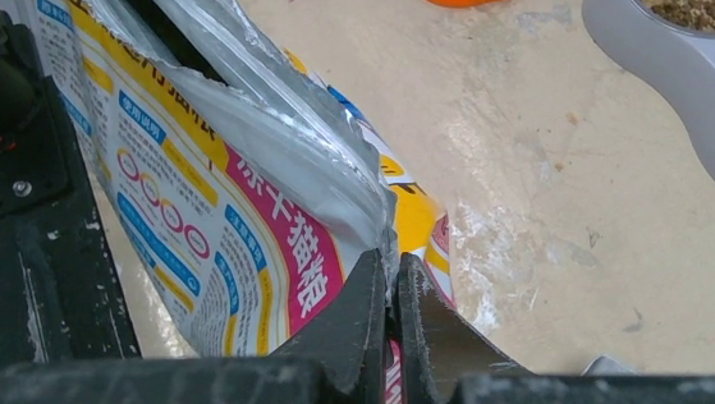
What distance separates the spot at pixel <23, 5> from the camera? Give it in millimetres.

Approx. 574 millimetres

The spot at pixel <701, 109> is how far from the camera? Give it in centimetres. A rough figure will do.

Approx. 44 centimetres

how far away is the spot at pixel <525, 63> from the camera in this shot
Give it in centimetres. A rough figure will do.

Approx. 50 centimetres

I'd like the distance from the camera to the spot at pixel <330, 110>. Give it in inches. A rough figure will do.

Approx. 6 inches

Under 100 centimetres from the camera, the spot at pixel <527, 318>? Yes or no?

Yes

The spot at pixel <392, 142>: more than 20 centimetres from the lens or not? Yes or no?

Yes

